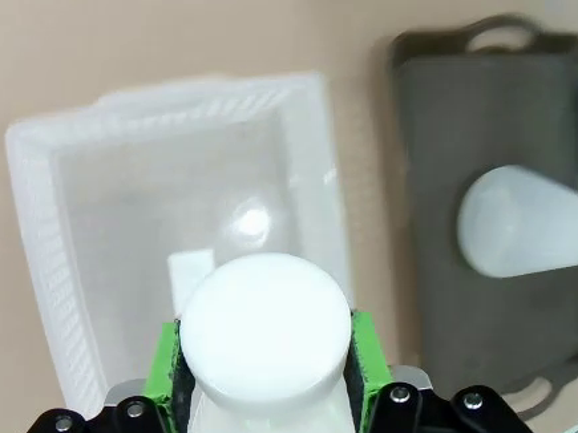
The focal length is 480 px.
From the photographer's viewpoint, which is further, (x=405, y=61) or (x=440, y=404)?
(x=405, y=61)

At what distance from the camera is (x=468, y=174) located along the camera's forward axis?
1.437ft

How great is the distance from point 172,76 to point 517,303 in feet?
1.341

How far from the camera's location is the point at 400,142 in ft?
1.359

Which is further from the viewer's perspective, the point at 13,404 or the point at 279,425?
the point at 13,404

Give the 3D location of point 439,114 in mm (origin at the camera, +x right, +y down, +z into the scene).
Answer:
(140, -93, 425)

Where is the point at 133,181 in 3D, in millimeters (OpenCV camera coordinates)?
(-121, -28, 362)

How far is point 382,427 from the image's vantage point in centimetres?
9.8

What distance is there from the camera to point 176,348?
0.133 metres

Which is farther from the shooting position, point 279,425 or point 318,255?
point 318,255

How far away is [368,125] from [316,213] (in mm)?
108

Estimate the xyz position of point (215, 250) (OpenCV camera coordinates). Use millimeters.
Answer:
(-59, 27, 384)

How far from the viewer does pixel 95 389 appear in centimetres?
34.8

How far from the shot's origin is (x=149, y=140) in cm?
36.2

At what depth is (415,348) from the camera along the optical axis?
443mm

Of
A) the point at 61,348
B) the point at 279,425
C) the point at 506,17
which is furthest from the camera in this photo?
the point at 506,17

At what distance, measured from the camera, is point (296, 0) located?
38.4cm

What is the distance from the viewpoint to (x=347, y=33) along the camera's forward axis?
398mm

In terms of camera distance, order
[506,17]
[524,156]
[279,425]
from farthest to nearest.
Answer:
[524,156] → [506,17] → [279,425]

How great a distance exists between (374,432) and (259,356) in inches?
1.73

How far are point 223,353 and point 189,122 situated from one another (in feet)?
0.863

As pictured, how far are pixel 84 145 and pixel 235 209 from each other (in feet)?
0.429

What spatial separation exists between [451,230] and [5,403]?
43.6cm
